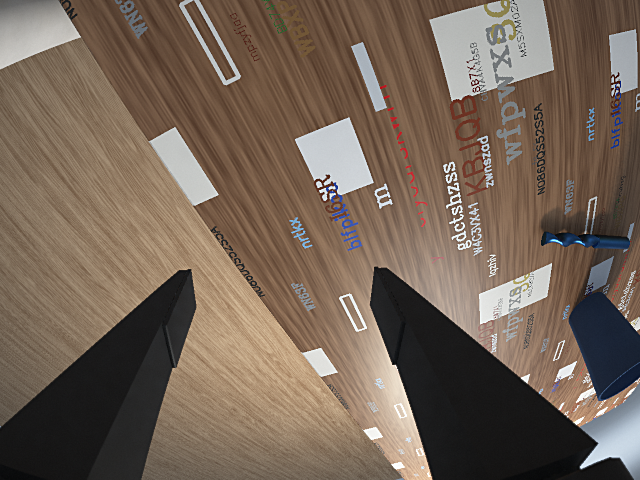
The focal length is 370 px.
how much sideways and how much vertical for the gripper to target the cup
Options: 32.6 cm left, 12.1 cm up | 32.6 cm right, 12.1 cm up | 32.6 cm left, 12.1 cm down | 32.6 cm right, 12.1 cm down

32.6 cm right, 12.1 cm down

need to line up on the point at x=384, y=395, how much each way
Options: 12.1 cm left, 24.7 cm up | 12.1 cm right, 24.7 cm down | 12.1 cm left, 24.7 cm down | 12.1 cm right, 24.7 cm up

12.1 cm right, 24.7 cm down

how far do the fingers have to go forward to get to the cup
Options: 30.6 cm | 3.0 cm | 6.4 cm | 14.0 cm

6.4 cm

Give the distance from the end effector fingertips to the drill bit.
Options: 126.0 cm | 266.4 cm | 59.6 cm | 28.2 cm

28.2 cm

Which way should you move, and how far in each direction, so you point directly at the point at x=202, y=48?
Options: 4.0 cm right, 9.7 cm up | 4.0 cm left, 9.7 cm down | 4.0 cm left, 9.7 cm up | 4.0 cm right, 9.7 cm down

4.0 cm left, 9.7 cm up

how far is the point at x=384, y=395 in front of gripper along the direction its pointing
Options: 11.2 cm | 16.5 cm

16.5 cm

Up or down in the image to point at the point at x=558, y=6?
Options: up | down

up

